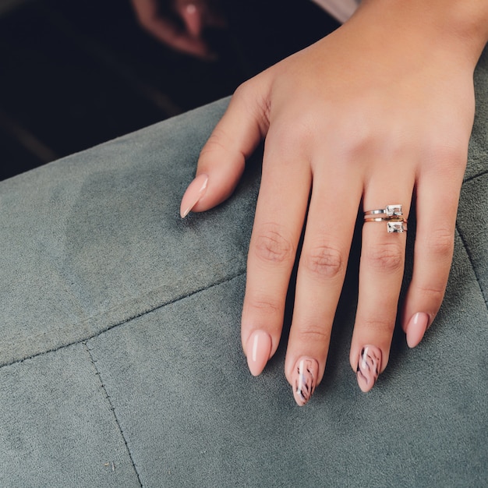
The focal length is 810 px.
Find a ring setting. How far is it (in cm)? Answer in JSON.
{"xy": [388, 217], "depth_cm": 33.5}
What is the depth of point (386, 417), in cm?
31.5
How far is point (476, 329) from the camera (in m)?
0.32
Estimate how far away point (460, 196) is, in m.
0.34
